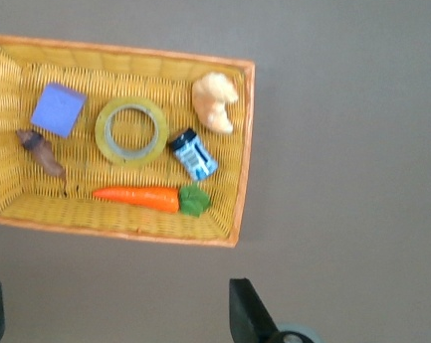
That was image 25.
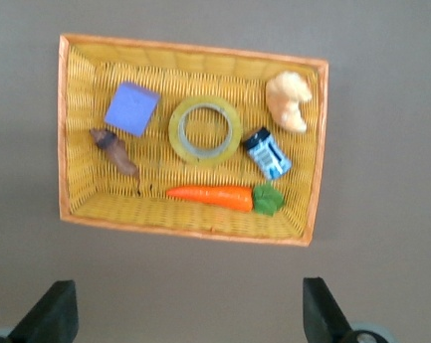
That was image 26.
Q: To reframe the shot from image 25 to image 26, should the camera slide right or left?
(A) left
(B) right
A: (A) left
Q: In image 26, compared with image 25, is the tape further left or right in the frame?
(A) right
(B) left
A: (A) right
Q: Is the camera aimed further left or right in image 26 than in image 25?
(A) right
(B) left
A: (B) left
